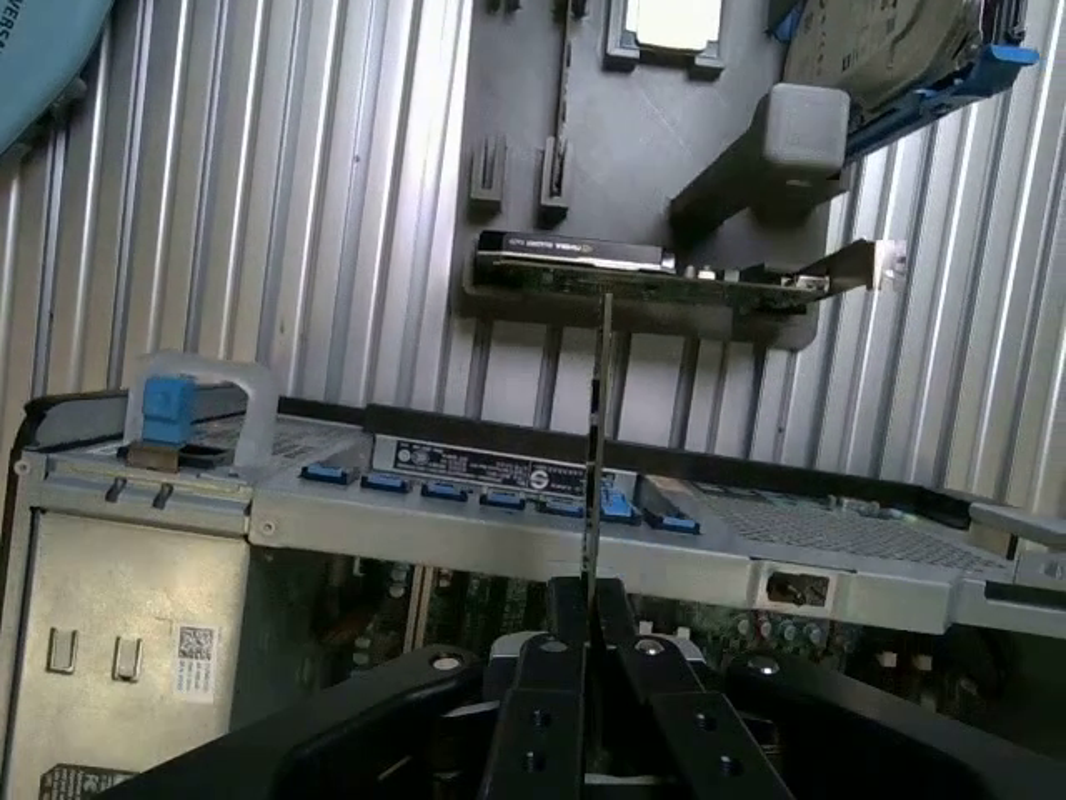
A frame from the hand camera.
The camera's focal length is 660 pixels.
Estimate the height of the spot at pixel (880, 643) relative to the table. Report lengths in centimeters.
around 2.6 centimeters
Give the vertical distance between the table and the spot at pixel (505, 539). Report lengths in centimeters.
around 17.0 centimeters
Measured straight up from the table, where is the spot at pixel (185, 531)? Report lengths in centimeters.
around 16.7 centimeters
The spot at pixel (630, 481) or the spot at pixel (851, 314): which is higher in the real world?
the spot at pixel (630, 481)
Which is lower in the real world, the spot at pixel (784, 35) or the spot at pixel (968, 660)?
the spot at pixel (784, 35)
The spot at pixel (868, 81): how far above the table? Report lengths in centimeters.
around 10.2 centimeters
